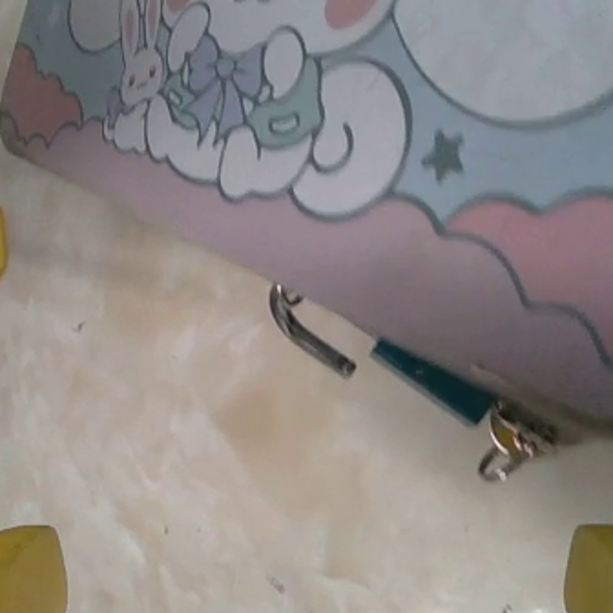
Input: From the wrist camera, does the key at pixel (513, 436) show up left or right of the gripper?
Output: Right
Input: If the gripper moves 8 cm in the direction it points, is it still short of the key at pixel (513, 436), or not? Answer yes or no.
Output: No
